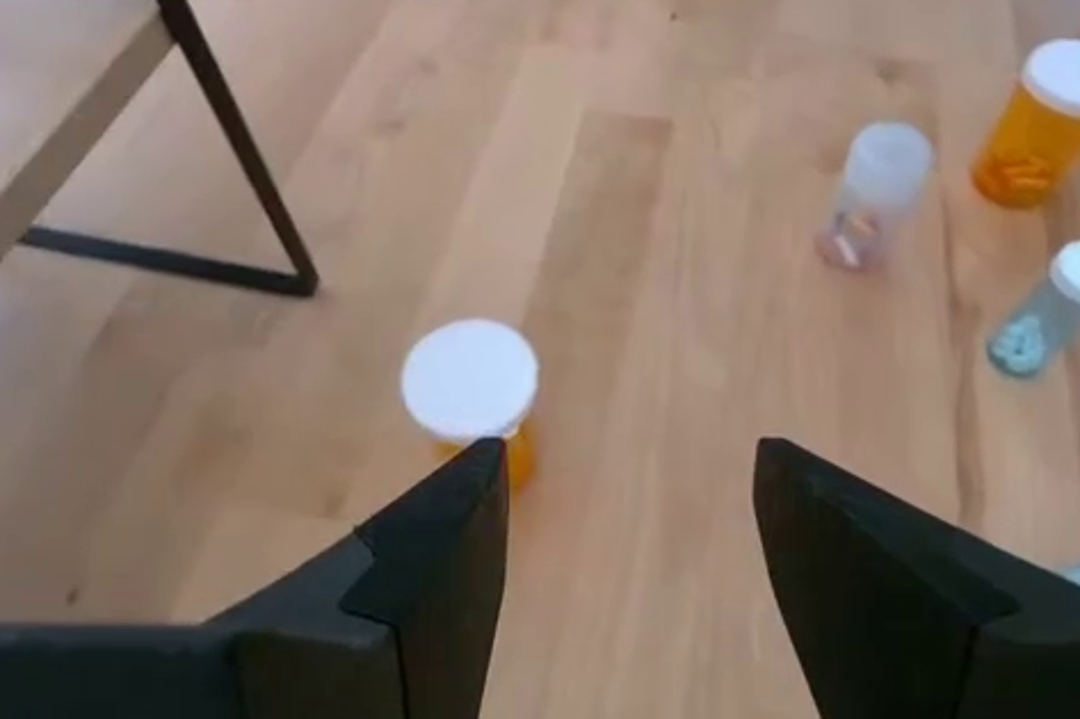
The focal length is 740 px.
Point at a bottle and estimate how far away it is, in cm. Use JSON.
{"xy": [887, 167], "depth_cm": 30.2}
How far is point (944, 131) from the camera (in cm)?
39.3
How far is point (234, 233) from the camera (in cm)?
36.1
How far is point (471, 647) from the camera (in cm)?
8.4
